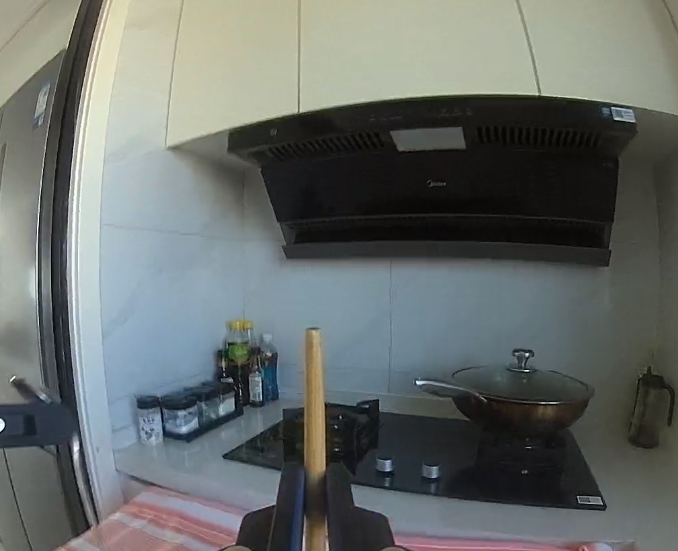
Find the distance between the point at (151, 245) and the camera. (in mm)
935 millimetres
Find the distance between the wooden chopstick at (314, 411) and the camera. (in mm)
128 millimetres
Find the distance between the point at (612, 428) and the camera. (in mm)
908 millimetres
Find the distance between the point at (62, 266) and the camera. (in mm)
727 millimetres
Find the distance between the point at (512, 89) and the camera. (in mm)
700 millimetres
Find the distance between the point at (520, 385) and the camera. (in mm)
712 millimetres
